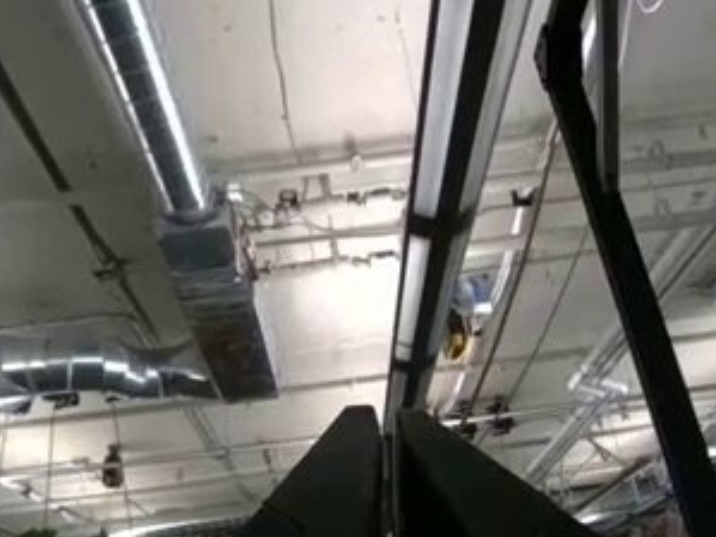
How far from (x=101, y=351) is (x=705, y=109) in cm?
257.8

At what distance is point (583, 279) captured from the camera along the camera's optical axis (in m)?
3.502

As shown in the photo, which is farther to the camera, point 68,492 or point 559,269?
point 68,492

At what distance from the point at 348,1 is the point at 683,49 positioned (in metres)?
1.095

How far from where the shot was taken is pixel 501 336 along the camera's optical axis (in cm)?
389.0

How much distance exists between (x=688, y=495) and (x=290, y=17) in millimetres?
1659

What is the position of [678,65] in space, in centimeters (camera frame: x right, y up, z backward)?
(99.6, 62.8, -249.5)

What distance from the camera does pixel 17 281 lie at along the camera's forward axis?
2.929 metres

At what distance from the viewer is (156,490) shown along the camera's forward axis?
4752mm

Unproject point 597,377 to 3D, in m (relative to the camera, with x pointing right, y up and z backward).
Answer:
(1.320, -0.607, -4.345)

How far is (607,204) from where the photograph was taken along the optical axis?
806 mm

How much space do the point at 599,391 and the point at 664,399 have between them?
12.720 feet

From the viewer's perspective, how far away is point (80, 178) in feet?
8.213

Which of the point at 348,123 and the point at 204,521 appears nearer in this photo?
the point at 348,123

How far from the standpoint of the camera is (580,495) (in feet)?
17.568

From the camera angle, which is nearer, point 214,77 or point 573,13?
point 573,13

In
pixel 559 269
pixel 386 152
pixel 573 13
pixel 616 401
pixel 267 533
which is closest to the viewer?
pixel 267 533

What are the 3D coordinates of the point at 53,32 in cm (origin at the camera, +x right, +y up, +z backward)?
(-79.1, 61.2, -199.5)

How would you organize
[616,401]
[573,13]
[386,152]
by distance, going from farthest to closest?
[616,401] > [386,152] > [573,13]

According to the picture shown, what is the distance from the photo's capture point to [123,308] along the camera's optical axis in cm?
323.3

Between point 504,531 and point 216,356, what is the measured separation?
328.5cm

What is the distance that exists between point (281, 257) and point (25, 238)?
0.944 m

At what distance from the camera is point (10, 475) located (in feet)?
14.143
